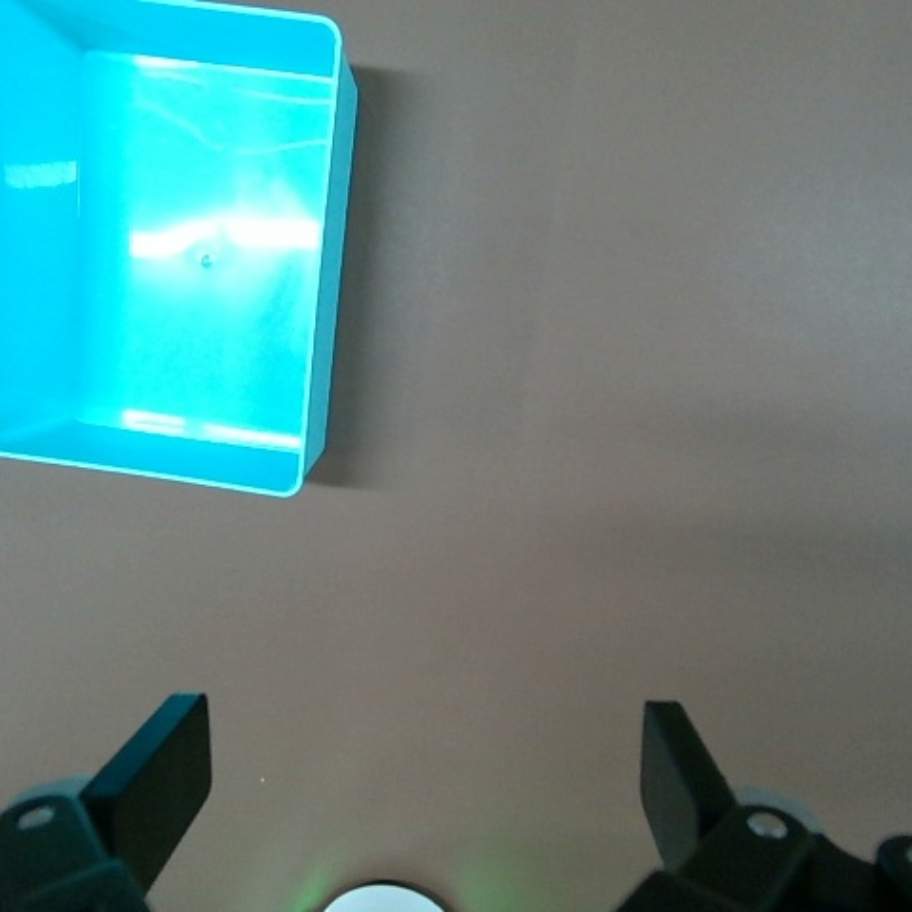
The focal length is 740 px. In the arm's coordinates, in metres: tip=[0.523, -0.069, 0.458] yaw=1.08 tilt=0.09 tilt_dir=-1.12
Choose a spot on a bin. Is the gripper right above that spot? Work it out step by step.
Bin: at (323, 247)
Going straight down, the gripper lands at: (490, 449)
Offset right in the picture: about -0.112 m
Offset up in the picture: about 0.157 m
Picture right, in the arm's axes = (cos(yaw), sin(yaw)) = (cos(1.08), sin(1.08)) = (0.471, 0.882)
Picture up, in the arm's axes = (-sin(yaw), cos(yaw)) = (-0.882, 0.471)
Move = offset right * picture right + offset up * picture up = -0.112 * (0.471, 0.882) + 0.157 * (-0.882, 0.471) = (-0.191, -0.025) m
New position = tip + move = (0.523, -0.069) + (-0.191, -0.025) = (0.332, -0.094) m
Length of the move = sqrt((-0.191)^2 + (-0.025)^2) = 0.193 m
Lined up (within 0.02 m)? 0.193 >= 0.02, so no
